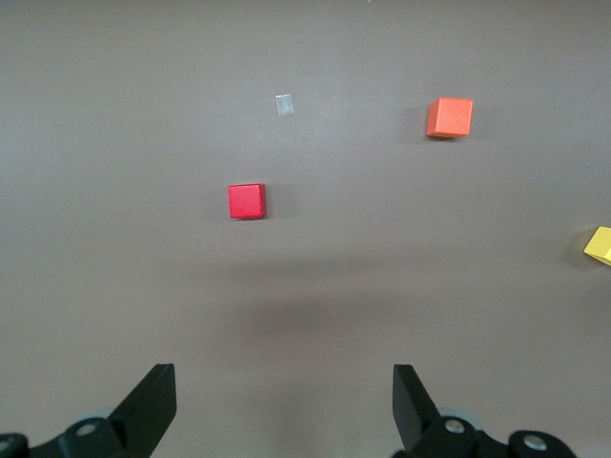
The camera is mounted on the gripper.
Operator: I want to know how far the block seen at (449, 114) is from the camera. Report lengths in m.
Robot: Depth: 0.526 m.
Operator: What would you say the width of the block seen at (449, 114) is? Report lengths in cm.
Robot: It measures about 5.7 cm.
